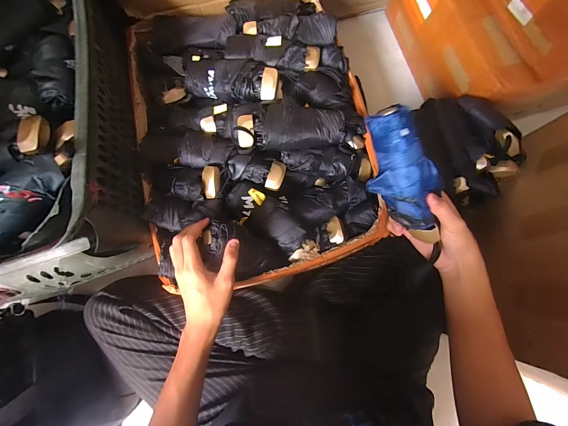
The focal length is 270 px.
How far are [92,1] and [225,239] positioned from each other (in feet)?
1.429

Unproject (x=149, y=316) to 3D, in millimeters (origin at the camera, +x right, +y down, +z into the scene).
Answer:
(-229, 177, 463)

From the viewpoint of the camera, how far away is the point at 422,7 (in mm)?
602

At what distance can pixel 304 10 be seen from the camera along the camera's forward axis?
553mm

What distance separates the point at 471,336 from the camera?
333 mm

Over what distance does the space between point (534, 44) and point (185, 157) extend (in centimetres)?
64.8

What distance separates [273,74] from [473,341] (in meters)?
0.480

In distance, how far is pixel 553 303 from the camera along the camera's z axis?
0.326 metres

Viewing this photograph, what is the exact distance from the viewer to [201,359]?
1.105 feet

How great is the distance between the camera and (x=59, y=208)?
31.4 centimetres

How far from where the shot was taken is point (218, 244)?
36.2 cm

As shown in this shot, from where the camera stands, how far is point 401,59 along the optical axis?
710 mm

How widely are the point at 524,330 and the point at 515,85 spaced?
443 mm

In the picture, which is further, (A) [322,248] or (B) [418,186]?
(A) [322,248]

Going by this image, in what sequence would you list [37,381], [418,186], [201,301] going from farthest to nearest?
[37,381] → [201,301] → [418,186]

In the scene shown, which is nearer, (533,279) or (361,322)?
(533,279)

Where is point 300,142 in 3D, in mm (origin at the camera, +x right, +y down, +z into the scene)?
(27, -115, 439)

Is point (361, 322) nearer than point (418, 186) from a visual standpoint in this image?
No

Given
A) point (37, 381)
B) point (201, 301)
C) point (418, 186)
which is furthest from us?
point (37, 381)

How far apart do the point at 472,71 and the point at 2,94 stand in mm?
811

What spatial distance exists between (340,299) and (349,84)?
1.334 feet

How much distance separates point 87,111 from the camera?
357mm

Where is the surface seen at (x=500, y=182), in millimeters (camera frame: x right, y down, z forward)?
(428, -60, 536)
